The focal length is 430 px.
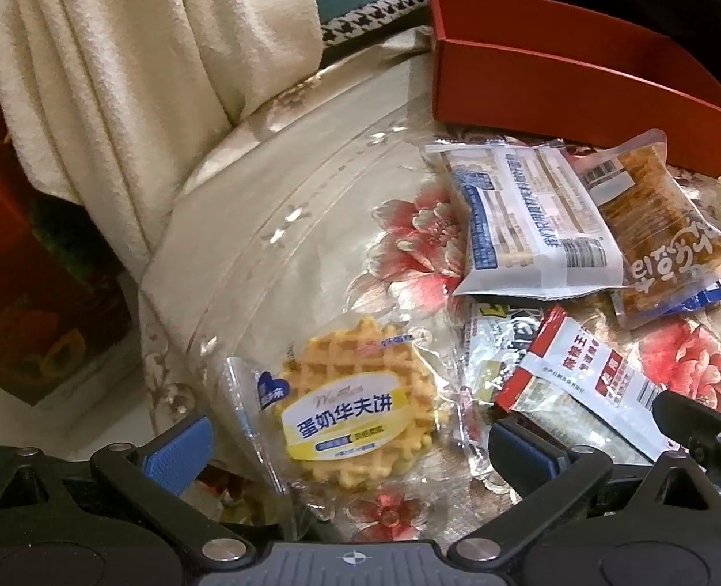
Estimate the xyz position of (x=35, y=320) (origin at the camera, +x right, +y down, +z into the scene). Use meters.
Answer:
(-0.291, 0.019, 0.305)

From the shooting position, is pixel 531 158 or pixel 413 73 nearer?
pixel 531 158

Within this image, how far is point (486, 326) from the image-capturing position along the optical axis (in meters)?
0.206

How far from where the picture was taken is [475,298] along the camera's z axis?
216mm

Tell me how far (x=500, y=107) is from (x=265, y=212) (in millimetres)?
186

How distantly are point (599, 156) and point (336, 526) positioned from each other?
11.33 inches

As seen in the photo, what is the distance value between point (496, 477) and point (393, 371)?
7.2cm

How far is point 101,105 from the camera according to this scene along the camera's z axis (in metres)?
0.245

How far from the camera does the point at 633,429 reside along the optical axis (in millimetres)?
170

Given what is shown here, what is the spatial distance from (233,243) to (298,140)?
10.6 centimetres

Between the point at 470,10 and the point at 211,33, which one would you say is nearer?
the point at 211,33

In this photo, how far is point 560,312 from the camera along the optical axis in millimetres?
201

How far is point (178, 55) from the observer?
26.9 centimetres

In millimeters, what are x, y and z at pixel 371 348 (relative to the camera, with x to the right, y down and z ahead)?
(5, 25, 195)

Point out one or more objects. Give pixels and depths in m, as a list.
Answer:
- red-and-white sachet (580, 389): 0.177 m
- waffle packet (355, 412): 0.181 m
- blue-and-white packet (528, 222): 0.220 m
- brown snack bag (660, 228): 0.196 m
- red box (574, 90): 0.258 m

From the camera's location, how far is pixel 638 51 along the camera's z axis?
1.178 feet

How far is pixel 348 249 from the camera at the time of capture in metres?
0.257

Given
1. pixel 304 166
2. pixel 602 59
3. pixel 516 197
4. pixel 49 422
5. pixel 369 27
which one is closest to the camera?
pixel 516 197
